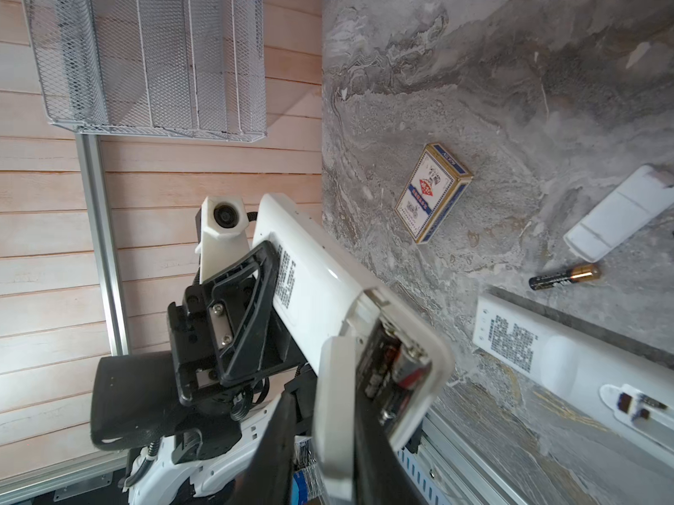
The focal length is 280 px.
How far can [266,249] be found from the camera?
148mm

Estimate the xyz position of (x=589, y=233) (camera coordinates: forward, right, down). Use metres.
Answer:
(0.208, 0.174, -0.012)

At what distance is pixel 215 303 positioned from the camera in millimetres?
184

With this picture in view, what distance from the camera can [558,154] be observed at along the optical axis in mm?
221

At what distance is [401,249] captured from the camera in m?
0.394

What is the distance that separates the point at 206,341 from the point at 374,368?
129mm

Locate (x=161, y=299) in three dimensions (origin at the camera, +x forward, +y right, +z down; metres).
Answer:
(0.586, -0.380, 0.094)

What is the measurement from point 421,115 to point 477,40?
0.278 ft

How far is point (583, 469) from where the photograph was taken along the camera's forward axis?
0.746 ft

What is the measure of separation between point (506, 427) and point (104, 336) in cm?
69.3

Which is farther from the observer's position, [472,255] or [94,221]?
[94,221]

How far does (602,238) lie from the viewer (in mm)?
202

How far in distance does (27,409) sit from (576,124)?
0.919 m

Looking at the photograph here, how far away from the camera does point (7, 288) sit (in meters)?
0.470

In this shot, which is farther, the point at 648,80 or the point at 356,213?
the point at 356,213

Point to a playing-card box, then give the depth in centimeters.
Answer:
(431, 192), 31.1 centimeters

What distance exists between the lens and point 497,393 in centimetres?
28.6

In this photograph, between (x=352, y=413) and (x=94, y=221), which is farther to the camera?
(x=94, y=221)
